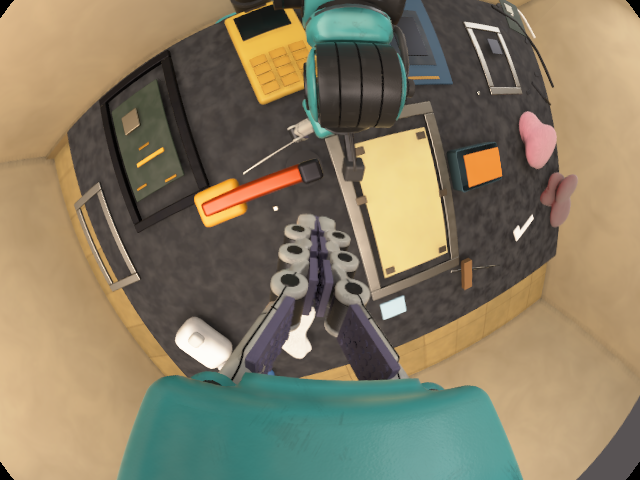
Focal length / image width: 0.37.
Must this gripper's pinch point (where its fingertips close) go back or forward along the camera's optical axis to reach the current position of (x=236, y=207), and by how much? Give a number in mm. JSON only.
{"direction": "forward", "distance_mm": 195}

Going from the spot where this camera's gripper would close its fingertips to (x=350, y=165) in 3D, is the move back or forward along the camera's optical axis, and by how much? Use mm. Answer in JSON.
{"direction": "forward", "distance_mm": 115}

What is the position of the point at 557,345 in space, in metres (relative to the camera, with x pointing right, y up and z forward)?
(2.380, -1.057, 1.299)

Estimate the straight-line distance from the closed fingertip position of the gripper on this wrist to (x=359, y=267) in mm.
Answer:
527

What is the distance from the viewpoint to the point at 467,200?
62.6 centimetres

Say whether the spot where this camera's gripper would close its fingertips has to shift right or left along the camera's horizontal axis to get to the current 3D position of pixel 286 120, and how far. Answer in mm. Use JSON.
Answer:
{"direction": "left", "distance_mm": 78}

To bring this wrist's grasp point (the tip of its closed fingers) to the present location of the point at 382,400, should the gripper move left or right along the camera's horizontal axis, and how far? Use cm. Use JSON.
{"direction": "right", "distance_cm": 1.7}

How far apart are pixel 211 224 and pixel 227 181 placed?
0.07 m

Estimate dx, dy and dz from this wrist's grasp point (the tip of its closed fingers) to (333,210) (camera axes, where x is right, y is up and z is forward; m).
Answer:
(0.038, 0.077, 0.450)

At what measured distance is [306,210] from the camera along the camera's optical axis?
1.945 ft

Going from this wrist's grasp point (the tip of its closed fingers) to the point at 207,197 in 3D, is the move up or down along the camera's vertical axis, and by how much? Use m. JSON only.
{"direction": "up", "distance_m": 0.067}

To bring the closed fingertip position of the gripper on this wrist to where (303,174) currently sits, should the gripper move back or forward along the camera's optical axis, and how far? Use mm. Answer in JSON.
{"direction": "forward", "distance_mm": 125}

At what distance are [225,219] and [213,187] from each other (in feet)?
0.18

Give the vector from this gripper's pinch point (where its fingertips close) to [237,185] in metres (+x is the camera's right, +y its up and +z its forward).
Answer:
(-0.124, 0.085, 0.191)

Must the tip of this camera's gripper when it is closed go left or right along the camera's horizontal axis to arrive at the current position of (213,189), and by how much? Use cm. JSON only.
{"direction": "left", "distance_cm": 16.2}

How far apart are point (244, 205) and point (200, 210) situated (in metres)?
0.07

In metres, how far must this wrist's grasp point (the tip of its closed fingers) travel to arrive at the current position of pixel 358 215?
0.47

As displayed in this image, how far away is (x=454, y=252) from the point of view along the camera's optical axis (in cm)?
66.6

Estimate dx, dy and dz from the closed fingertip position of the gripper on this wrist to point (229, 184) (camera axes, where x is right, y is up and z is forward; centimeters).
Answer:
(-13.4, 8.6, 18.3)

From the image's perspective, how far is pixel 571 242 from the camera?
53.08 inches
